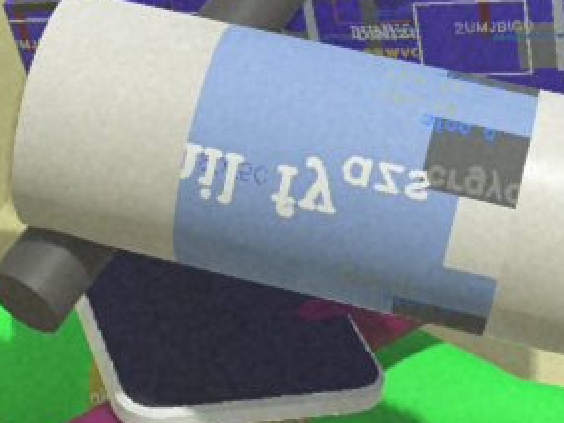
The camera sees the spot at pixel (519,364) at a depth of 0.618m.
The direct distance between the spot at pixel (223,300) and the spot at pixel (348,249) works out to 0.112m.
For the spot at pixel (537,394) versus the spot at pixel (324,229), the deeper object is the spot at pixel (537,394).
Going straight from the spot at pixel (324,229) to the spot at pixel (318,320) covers 0.108m.
